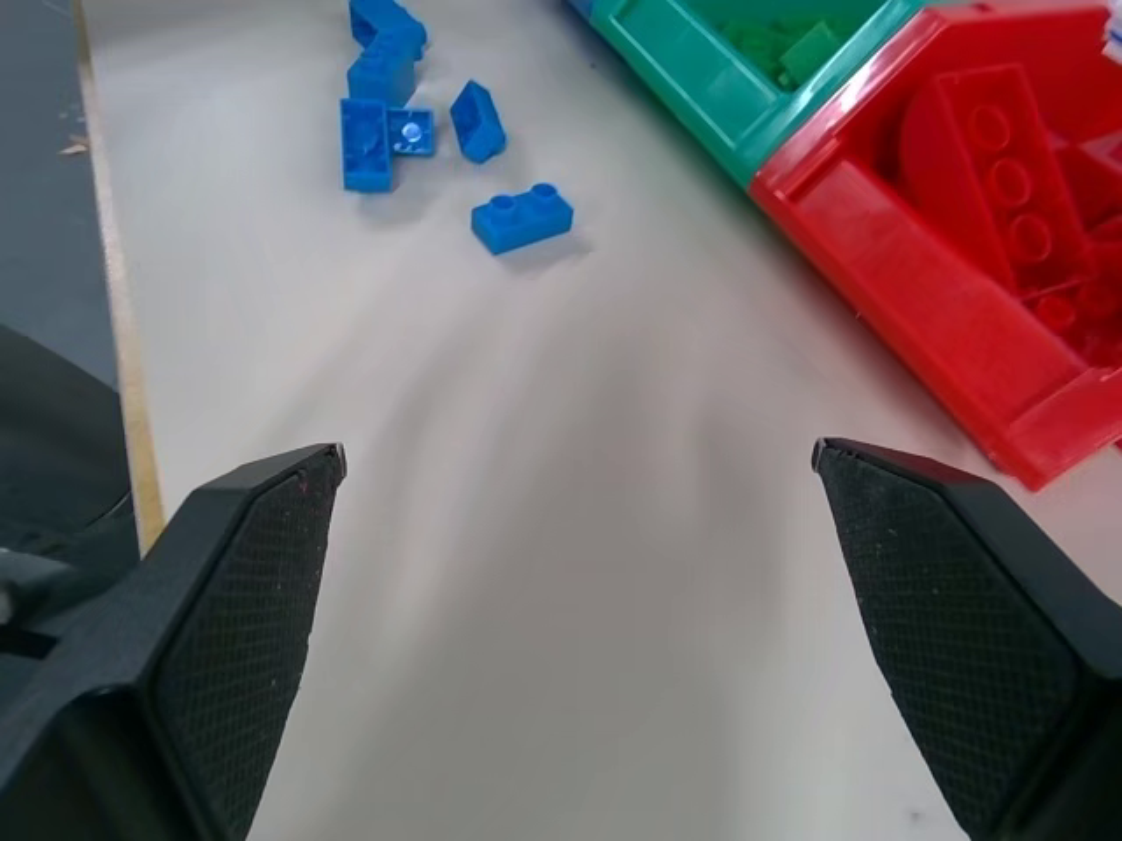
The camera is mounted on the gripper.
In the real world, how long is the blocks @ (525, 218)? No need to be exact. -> 0.03 meters
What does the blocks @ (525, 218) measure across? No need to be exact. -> 0.02 meters
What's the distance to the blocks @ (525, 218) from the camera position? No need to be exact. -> 0.23 meters
